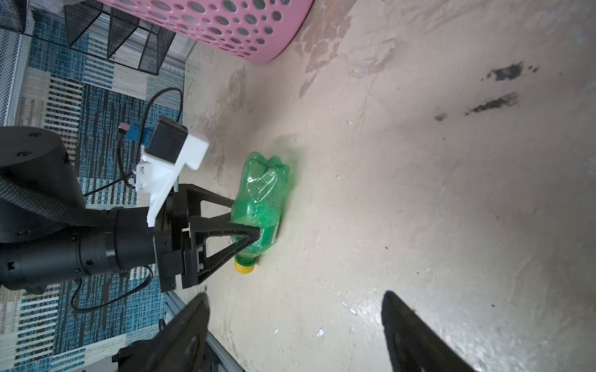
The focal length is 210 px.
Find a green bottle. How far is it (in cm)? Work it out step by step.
Pixel: (257, 207)
Edge pixels: (231, 207), (279, 220)
Span in the image = sqrt((279 - 231)^2 + (220 - 207)^2) = 50 px
Actual span: about 5.8 cm
Distance from the camera = focal length * actual span / span in the image = 210 * 5.8 / 50 = 24.4 cm
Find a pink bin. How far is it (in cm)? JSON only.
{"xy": [251, 28], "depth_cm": 24.7}
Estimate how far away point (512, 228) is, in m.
0.122
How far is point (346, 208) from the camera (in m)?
0.205
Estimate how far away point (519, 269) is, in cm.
11.9
